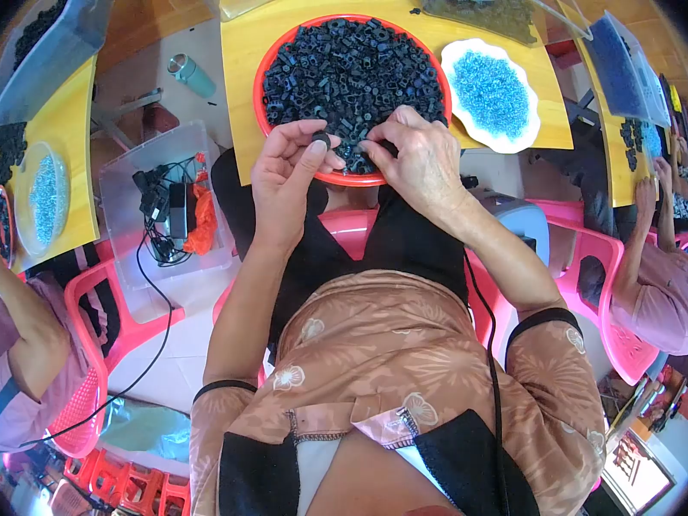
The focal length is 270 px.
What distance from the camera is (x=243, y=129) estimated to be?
0.951 ft

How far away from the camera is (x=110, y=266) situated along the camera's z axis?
0.495m

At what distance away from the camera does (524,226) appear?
0.592m

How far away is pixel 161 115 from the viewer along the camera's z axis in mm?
637

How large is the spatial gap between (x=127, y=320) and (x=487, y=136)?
0.889 metres

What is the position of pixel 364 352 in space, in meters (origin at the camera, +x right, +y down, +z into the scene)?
(0.022, 0.098, 0.264)

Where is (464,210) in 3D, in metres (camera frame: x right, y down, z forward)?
(0.122, -0.048, 0.249)

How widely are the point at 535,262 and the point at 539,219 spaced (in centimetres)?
47.5

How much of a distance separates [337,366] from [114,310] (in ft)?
2.074

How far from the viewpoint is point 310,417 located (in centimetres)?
18.7

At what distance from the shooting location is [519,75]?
0.917ft

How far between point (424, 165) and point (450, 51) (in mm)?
224

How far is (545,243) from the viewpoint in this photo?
0.586 meters

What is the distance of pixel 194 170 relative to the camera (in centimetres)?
54.0

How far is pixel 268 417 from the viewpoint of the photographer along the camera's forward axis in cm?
20.2

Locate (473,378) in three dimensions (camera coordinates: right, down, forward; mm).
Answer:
(124, 114, 214)

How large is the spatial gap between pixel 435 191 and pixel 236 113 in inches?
10.18
